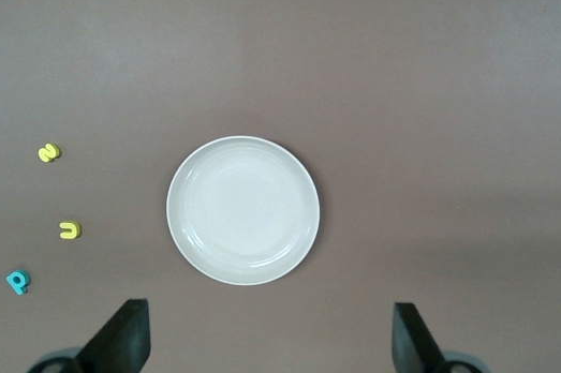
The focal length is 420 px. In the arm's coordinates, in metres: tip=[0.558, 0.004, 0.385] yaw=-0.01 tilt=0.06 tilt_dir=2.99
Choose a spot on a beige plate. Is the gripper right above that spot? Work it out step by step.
Beige plate: at (242, 210)
Spot straight below the gripper: (308, 176)
Gap right in the image ≈ -0.089 m
Gap up in the image ≈ -0.048 m
Image right, in the arm's axes = (cos(yaw), sin(yaw)) = (cos(-0.01), sin(-0.01)) = (1.000, -0.010)
Image up, in the arm's axes = (-sin(yaw), cos(yaw)) = (0.010, 1.000)
Move = gap right × image right + gap up × image up = -0.089 × (1.000, -0.010) + (-0.048) × (0.010, 1.000) = (-0.089, -0.047) m
Goal = tip + move = (0.558, 0.004) + (-0.089, -0.047) = (0.469, -0.043) m
Length of the move = √((-0.089)² + (-0.047)²) = 0.101 m
Lined up (within 0.02 m)? 0.101 ≥ 0.02, so no
